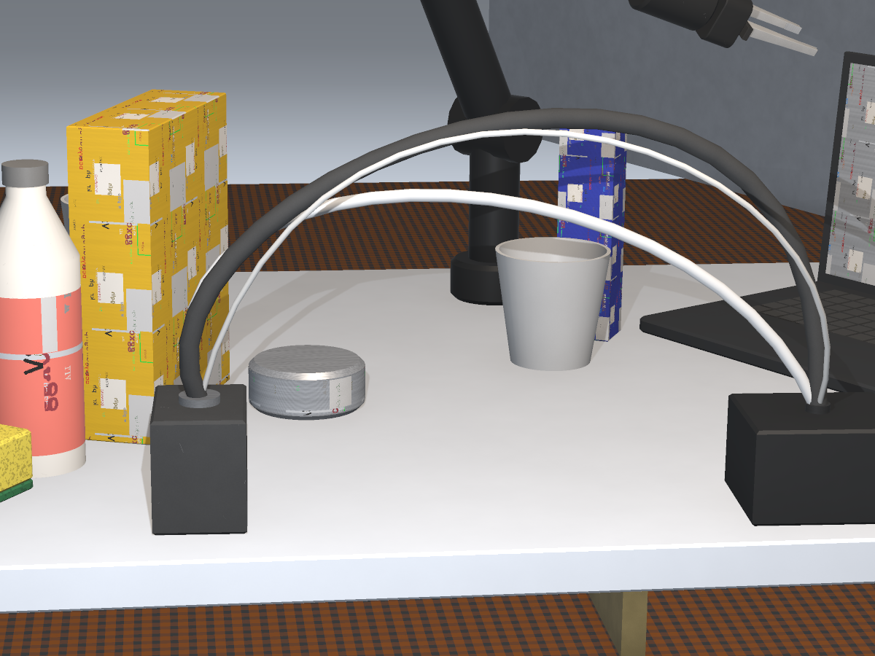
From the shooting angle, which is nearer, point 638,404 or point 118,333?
point 118,333

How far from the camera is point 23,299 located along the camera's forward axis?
1.445 metres

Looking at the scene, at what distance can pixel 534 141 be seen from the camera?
1.926 meters

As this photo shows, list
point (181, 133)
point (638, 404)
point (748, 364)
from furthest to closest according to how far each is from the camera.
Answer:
point (748, 364), point (638, 404), point (181, 133)

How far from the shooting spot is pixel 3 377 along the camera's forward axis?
4.792 ft

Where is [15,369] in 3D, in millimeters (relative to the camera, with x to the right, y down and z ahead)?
(-274, 27, 1457)

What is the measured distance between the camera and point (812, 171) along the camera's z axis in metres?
5.822

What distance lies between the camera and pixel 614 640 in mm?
3036

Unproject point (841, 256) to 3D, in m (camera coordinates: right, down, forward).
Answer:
(0.354, -0.062, 1.965)

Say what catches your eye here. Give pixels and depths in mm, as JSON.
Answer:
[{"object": "bottle", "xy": [40, 323], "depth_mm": 1451}, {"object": "box", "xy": [146, 248], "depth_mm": 1510}]

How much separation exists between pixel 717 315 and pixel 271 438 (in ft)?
1.530

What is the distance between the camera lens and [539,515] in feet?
4.645

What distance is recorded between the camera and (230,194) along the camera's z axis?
599.7 cm

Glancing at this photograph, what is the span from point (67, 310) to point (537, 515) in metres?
0.334

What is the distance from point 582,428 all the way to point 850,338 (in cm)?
31.0

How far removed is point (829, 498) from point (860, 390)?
28.9 centimetres

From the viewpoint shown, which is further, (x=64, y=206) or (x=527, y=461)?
(x=64, y=206)

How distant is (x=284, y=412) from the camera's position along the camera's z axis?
1604 millimetres
